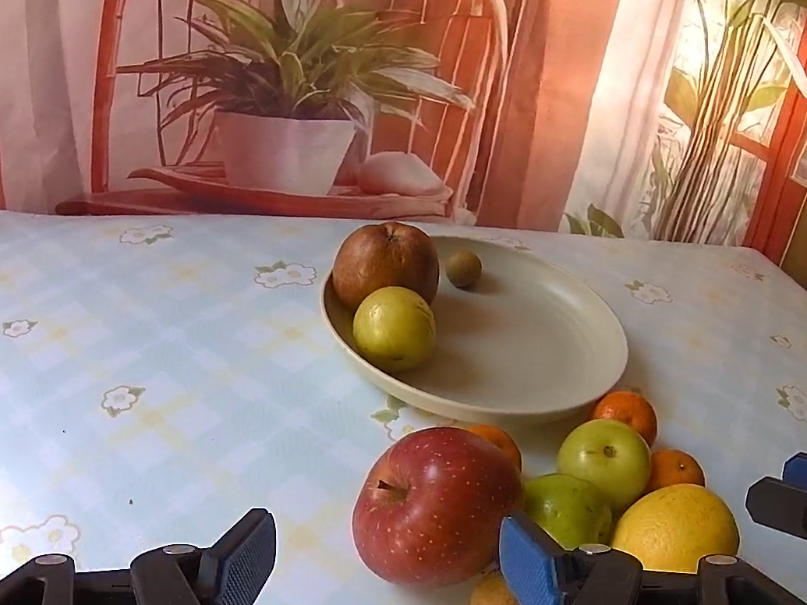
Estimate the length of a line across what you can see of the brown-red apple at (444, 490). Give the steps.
Real size: about 6.1 cm
Endpoints: (396, 582), (474, 434)
Size in the image = sqrt((474 - 396)^2 + (582 - 434)^2) = 167 px
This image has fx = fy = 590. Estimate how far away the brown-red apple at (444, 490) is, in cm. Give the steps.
Depth = focal length * real size / size in the image = 590 * 6.1 / 167 = 21.6 cm
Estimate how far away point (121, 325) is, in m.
0.344
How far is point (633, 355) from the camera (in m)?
0.386
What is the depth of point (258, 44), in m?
0.474
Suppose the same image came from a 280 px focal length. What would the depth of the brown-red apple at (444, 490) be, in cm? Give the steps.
Depth = focal length * real size / size in the image = 280 * 6.1 / 167 = 10.2 cm
